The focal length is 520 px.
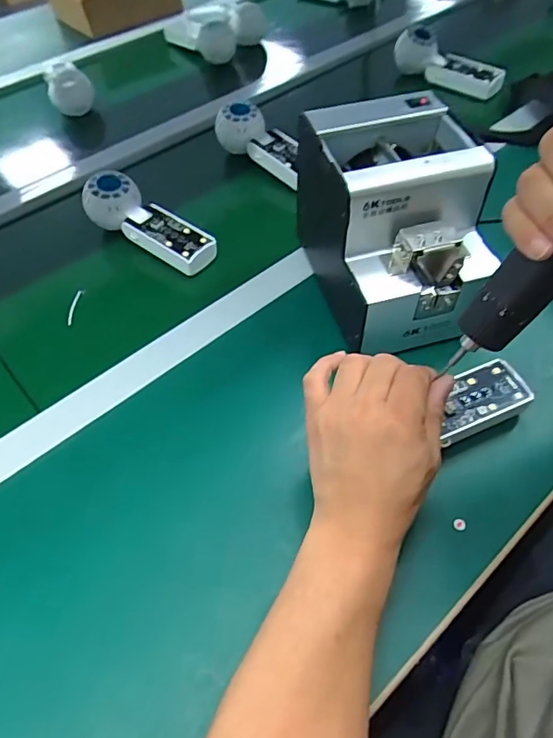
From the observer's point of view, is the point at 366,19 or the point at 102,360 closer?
the point at 102,360

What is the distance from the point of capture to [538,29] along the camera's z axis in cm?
109.3

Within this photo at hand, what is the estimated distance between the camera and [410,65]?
884 millimetres

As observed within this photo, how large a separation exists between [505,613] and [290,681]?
1.003ft

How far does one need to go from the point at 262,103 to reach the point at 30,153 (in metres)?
0.830

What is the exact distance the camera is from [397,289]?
0.419m

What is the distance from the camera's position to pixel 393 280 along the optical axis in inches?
16.74

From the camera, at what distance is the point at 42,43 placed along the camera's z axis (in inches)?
38.47

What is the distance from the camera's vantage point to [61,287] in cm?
61.6

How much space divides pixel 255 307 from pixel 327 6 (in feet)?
3.018

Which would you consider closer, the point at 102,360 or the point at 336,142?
the point at 336,142

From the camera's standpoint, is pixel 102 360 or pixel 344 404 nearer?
pixel 344 404

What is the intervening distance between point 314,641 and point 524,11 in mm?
1305

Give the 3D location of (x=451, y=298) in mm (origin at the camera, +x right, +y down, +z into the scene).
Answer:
(145, -58, 429)

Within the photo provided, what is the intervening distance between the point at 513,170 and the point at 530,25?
68.4cm

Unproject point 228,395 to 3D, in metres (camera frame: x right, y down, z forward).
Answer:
(-0.042, 0.024, 0.457)

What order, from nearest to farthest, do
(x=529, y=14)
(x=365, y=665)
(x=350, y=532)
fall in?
(x=365, y=665)
(x=350, y=532)
(x=529, y=14)

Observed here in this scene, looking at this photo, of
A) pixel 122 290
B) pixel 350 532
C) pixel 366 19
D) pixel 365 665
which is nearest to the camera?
pixel 365 665

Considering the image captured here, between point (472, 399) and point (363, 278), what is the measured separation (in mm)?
133

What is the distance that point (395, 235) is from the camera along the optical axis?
43.6cm

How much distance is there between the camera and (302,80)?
901 millimetres

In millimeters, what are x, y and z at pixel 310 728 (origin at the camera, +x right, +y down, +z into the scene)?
(17, 178, 255)

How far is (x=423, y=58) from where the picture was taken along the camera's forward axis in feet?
2.886
